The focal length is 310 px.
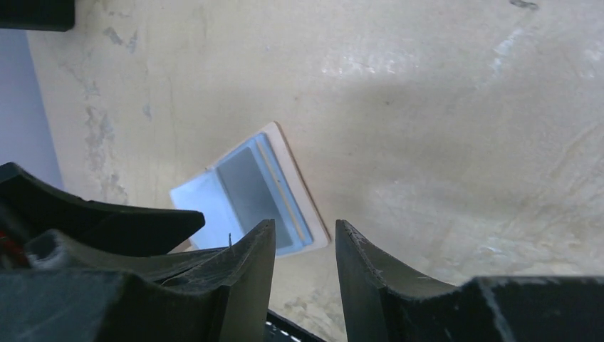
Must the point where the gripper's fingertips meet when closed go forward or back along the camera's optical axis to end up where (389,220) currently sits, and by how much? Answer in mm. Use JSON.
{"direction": "forward", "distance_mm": 56}

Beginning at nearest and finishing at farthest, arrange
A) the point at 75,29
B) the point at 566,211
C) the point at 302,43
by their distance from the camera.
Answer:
the point at 566,211 → the point at 302,43 → the point at 75,29

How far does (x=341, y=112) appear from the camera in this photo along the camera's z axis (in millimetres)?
205

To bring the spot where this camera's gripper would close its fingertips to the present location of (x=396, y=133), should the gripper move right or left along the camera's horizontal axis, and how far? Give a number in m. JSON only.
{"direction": "right", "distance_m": 0.056}

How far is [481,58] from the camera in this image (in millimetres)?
153

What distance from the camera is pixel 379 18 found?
176 millimetres

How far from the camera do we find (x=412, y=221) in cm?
19.5

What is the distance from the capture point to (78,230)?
0.175 metres

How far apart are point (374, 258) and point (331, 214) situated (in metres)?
0.137

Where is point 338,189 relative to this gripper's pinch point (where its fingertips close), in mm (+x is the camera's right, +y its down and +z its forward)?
(24, -16, 73)

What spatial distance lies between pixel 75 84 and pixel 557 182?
21.78 inches

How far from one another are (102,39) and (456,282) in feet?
1.433

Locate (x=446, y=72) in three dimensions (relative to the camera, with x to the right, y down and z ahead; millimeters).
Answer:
(74, -55, 163)

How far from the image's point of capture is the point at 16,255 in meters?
0.124

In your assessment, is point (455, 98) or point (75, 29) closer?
point (455, 98)

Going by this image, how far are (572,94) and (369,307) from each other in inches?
5.61

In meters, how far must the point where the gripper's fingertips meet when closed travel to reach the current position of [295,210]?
0.100

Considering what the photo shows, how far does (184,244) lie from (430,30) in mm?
301

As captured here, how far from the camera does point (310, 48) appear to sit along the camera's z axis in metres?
0.206

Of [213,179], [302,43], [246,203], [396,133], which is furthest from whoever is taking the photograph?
[213,179]

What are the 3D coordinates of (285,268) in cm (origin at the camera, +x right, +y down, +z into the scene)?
(-2.0, 8.3, 27.6)

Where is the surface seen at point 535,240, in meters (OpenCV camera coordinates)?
(0.118, 0.034, 0.158)

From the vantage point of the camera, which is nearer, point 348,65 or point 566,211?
point 566,211

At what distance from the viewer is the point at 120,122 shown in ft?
1.256

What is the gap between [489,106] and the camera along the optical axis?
0.156 meters

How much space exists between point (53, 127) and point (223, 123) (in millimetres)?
446

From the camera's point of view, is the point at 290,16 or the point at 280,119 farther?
the point at 280,119
